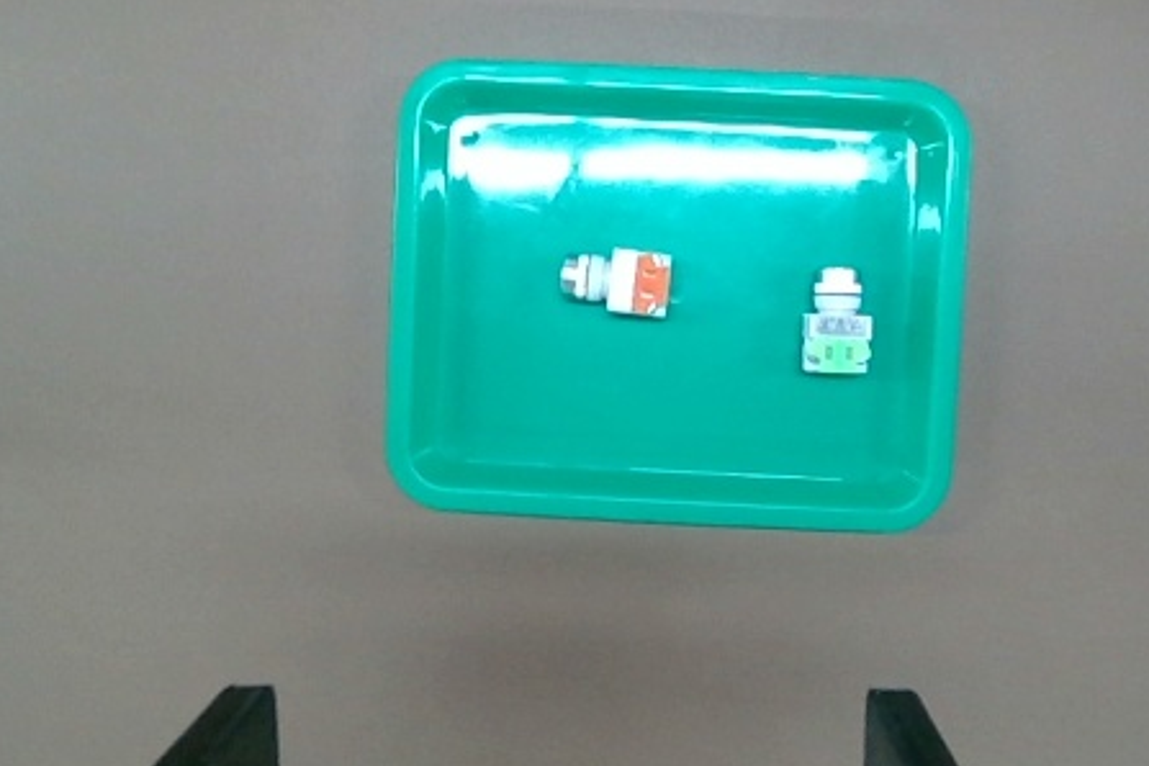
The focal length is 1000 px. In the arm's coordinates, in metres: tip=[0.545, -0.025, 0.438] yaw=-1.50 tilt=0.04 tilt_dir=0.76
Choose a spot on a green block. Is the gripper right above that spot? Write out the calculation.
Green block: pixel (836, 327)
Going straight down, the gripper lands at: (639, 392)
Error right in the image ≈ 0.116 m
Error up in the image ≈ 0.040 m
Image right, in the arm's axes = (cos(yaw), sin(yaw)) = (cos(-1.50), sin(-1.50)) = (0.071, -0.997)
Image up, in the arm's axes = (-sin(yaw), cos(yaw)) = (0.997, 0.071)
Move = error right * image right + error up * image up = 0.116 * (0.071, -0.997) + 0.040 * (0.997, 0.071) = (0.048, -0.113) m
Target = tip + move = (0.545, -0.025) + (0.048, -0.113) = (0.593, -0.138) m
Distance to move = sqrt(0.048^2 + (-0.113)^2) = 0.123 m
Lined up (within 0.02 m)? 0.123 >= 0.02, so no
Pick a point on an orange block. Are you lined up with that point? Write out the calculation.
Orange block: pixel (623, 278)
Going straight down, the gripper lands at: (639, 392)
Error right in the image ≈ -0.008 m
Error up in the image ≈ 0.070 m
Image right, in the arm's axes = (cos(yaw), sin(yaw)) = (cos(-1.50), sin(-1.50)) = (0.071, -0.997)
Image up, in the arm's axes = (-sin(yaw), cos(yaw)) = (0.997, 0.071)
Move = error right * image right + error up * image up = -0.008 * (0.071, -0.997) + 0.070 * (0.997, 0.071) = (0.069, 0.013) m
Target = tip + move = (0.545, -0.025) + (0.069, 0.013) = (0.614, -0.012) m
Distance to move = sqrt(0.069^2 + 0.013^2) = 0.070 m
Lined up (within 0.02 m)? 0.070 >= 0.02, so no
